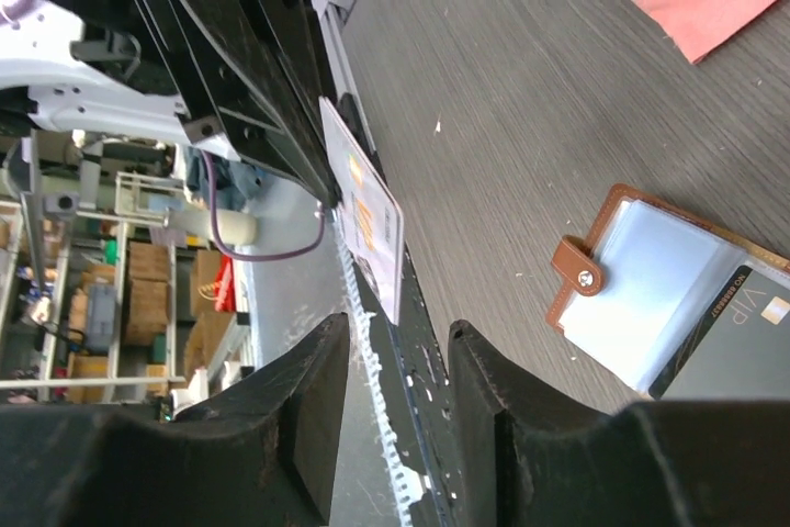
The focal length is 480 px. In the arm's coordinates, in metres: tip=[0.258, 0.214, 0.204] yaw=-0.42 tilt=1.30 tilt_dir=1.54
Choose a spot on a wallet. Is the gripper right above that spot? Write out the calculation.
Wallet: pixel (704, 317)
Going straight down, the gripper lands at: (674, 348)
Offset right in the image ≈ 0.018 m
Offset up in the image ≈ 0.014 m
Image right, in the arm's axes = (cos(yaw), sin(yaw)) = (cos(-0.42), sin(-0.42)) = (0.913, -0.408)
Image up, in the arm's axes = (-sin(yaw), cos(yaw)) = (0.408, 0.913)
Move = offset right * image right + offset up * image up = 0.018 * (0.913, -0.408) + 0.014 * (0.408, 0.913) = (0.022, 0.005) m
New position = tip + move = (0.258, 0.214) + (0.022, 0.005) = (0.280, 0.219) m
Length of the move = sqrt(0.022^2 + 0.005^2) = 0.023 m
Lined up (within 0.02 m)? 0.023 >= 0.02, so no
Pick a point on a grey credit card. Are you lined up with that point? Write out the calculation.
Grey credit card: pixel (763, 340)
Going straight down, the gripper lands at: (674, 348)
Offset right in the image ≈ 0.043 m
Offset up in the image ≈ 0.001 m
Image right, in the arm's axes = (cos(yaw), sin(yaw)) = (cos(-0.42), sin(-0.42)) = (0.913, -0.408)
Image up, in the arm's axes = (-sin(yaw), cos(yaw)) = (0.408, 0.913)
Move = offset right * image right + offset up * image up = 0.043 * (0.913, -0.408) + 0.001 * (0.408, 0.913) = (0.040, -0.017) m
New position = tip + move = (0.258, 0.214) + (0.040, -0.017) = (0.298, 0.197) m
Length of the move = sqrt(0.040^2 + (-0.017)^2) = 0.043 m
Lined up (within 0.02 m)? 0.043 >= 0.02, so no
